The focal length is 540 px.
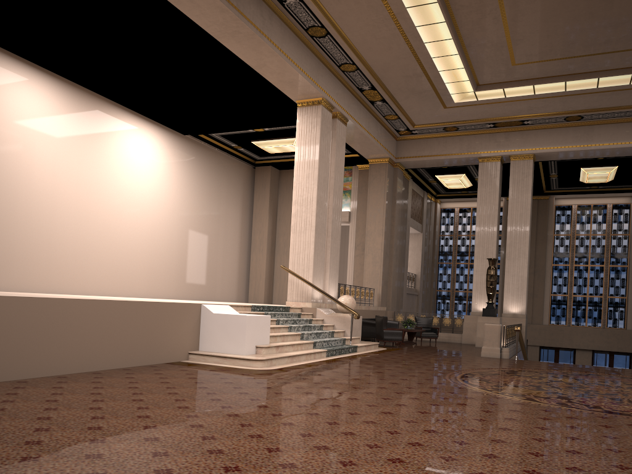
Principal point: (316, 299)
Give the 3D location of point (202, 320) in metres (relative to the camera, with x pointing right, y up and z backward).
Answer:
(-1.97, -0.37, -9.41)

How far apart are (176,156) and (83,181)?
3954 mm

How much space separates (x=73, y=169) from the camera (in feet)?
45.5

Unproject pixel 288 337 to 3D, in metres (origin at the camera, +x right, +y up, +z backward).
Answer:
(-0.54, -0.75, -10.77)

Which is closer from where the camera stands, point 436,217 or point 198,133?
point 198,133

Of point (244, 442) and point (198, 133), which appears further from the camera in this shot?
point (198, 133)

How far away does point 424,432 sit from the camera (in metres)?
4.69

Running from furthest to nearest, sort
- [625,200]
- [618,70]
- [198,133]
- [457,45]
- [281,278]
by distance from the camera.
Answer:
[625,200] > [281,278] > [198,133] > [618,70] > [457,45]

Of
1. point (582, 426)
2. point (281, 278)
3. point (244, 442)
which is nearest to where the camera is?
point (244, 442)

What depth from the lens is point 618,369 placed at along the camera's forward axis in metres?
11.8

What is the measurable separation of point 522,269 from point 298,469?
52.9 feet

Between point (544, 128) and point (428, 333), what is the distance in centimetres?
763

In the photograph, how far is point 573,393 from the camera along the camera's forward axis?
7697 mm

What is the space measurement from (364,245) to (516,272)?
545 centimetres

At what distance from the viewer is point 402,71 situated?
14.4 m

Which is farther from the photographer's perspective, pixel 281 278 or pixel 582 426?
pixel 281 278

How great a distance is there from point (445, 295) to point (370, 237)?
833 cm

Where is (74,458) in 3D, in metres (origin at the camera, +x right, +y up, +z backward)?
(-1.54, -1.01, -3.46)

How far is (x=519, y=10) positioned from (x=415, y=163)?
8387mm

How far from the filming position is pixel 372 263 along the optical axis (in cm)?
1931

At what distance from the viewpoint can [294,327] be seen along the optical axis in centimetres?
1164

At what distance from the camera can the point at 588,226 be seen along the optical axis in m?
23.7

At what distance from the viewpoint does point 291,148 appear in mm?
18486
